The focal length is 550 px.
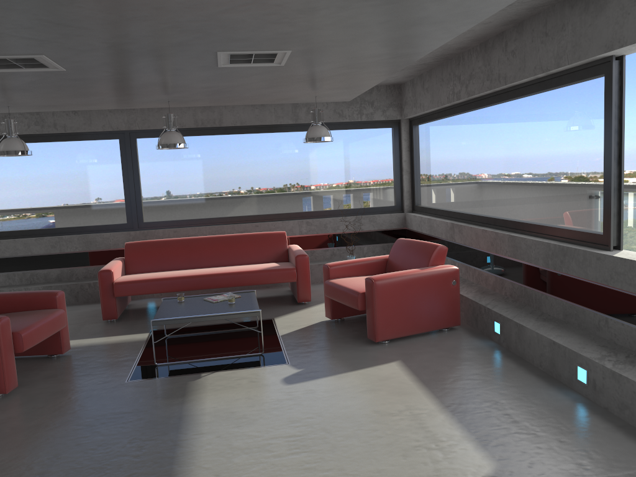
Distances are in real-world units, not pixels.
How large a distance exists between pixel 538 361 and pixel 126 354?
3.84 metres

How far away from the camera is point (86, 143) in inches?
321

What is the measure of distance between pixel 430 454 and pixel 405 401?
771mm

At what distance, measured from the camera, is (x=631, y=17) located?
3782mm

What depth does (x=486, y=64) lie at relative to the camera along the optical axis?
5.88m

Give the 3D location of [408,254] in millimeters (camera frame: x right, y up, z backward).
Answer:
(997, -175, -6076)

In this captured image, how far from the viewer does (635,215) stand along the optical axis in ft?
23.8

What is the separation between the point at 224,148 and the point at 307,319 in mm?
3364

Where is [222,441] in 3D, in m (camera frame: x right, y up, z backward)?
(-0.62, -1.32, -3.59)

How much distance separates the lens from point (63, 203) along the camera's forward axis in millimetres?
8178

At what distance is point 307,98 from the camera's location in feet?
23.1

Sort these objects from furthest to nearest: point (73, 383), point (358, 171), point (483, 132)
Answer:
point (358, 171) > point (483, 132) > point (73, 383)

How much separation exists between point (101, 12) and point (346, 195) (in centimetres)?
611

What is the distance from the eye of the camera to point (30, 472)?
10.9ft

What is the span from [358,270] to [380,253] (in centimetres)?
269

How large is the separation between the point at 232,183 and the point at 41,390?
457cm

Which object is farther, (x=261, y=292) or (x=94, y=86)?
(x=261, y=292)

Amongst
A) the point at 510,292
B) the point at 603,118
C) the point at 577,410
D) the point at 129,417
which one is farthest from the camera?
the point at 510,292

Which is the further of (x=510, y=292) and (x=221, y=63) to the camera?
(x=510, y=292)

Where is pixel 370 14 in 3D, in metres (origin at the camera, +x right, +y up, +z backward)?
(0.32, 1.36, -3.35)

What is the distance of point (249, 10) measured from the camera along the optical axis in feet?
10.3

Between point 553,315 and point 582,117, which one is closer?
point 582,117

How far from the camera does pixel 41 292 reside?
5434mm
